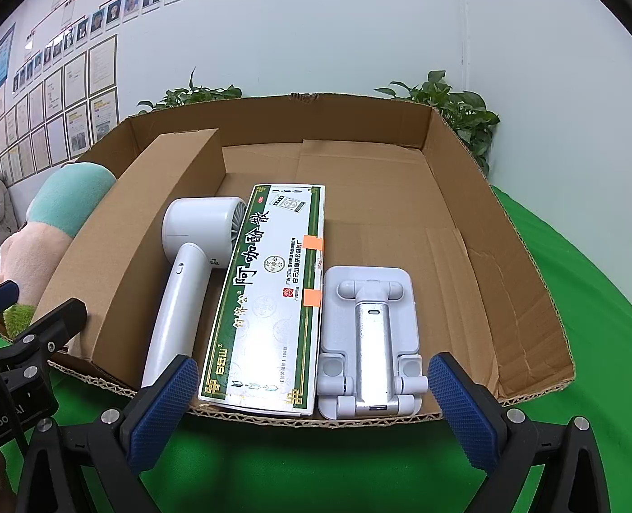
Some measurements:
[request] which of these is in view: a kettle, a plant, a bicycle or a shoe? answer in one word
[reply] plant
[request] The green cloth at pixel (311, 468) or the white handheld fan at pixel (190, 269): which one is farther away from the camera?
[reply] The white handheld fan
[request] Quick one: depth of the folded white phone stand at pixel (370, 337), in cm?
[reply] 15.9 centimeters
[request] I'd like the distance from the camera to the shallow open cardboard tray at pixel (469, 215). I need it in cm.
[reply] 23.6 centimeters
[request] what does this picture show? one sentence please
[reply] an open cardboard box on a green surface holds a white handheld fan, a long green and white printed box and a folded white stand, with black gripper fingers with blue pads in front.
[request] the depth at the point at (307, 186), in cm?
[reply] 23.0 centimeters
